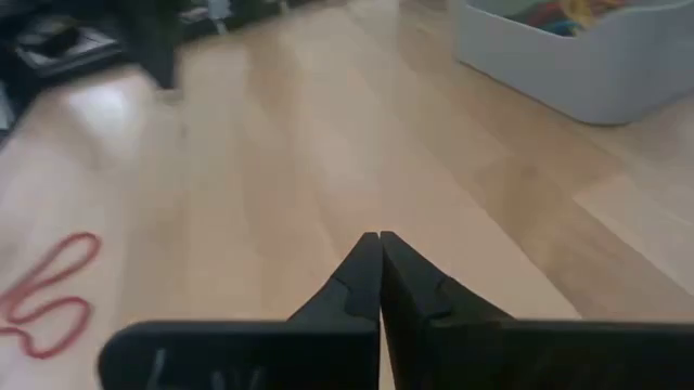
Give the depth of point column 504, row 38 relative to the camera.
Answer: Roughly 27.2 centimetres from the viewpoint.
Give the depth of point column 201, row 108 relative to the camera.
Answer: Roughly 39.5 centimetres from the viewpoint.
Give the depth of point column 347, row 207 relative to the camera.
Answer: Roughly 24.1 centimetres from the viewpoint.
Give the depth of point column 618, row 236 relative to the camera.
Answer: Roughly 18.5 centimetres from the viewpoint.
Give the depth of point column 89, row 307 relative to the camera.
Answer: Roughly 22.4 centimetres from the viewpoint.
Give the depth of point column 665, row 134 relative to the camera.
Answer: Roughly 22.9 centimetres from the viewpoint.
